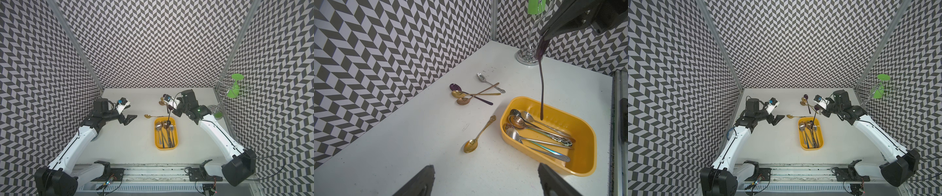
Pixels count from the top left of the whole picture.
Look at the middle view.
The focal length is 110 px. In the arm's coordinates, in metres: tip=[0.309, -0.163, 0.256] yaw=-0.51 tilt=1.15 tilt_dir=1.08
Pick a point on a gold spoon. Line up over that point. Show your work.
Gold spoon: at (476, 137)
Going straight down, the gripper lands at: (484, 188)
Offset right in the picture ≈ -0.017 m
Offset up in the picture ≈ 0.128 m
Picture right, in the arm's axes = (cos(yaw), sin(yaw)) = (cos(-0.51), sin(-0.51)) = (0.873, -0.488)
Picture up, in the arm's axes = (-sin(yaw), cos(yaw)) = (0.488, 0.873)
Move = offset right × picture right + offset up × picture up = -0.017 × (0.873, -0.488) + 0.128 × (0.488, 0.873) = (0.048, 0.120) m
Target = tip + move = (0.309, -0.163) + (0.048, 0.120) = (0.357, -0.043) m
Distance to move = √(0.048² + 0.120²) = 0.129 m
Lined up already (within 0.02 m)? 0.129 ≥ 0.02, so no
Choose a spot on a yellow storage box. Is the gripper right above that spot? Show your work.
Yellow storage box: at (579, 162)
Going straight down, the gripper lands at: (484, 188)
Offset right in the picture ≈ 0.254 m
Offset up in the picture ≈ 0.047 m
Picture right, in the arm's axes = (cos(yaw), sin(yaw)) = (cos(-0.51), sin(-0.51)) = (0.873, -0.488)
Picture up, in the arm's axes = (-sin(yaw), cos(yaw)) = (0.488, 0.873)
Move = offset right × picture right + offset up × picture up = 0.254 × (0.873, -0.488) + 0.047 × (0.488, 0.873) = (0.245, -0.083) m
Target = tip + move = (0.309, -0.163) + (0.245, -0.083) = (0.554, -0.246) m
Distance to move = √(0.245² + (-0.083)²) = 0.259 m
Lined up (within 0.02 m)? 0.259 ≥ 0.02, so no
